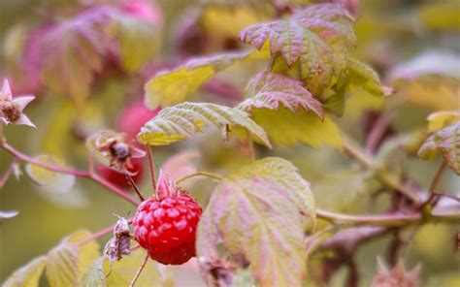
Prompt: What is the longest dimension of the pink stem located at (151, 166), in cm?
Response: 1.3 cm.

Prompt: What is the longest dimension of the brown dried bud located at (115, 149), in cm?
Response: 1.5 cm.

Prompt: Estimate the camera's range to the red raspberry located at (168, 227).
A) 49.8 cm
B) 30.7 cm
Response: B

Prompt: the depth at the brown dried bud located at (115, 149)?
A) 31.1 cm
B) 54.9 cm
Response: A

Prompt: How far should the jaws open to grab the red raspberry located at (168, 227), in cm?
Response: 1.9 cm.

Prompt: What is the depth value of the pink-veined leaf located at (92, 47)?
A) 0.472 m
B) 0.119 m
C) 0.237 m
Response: A

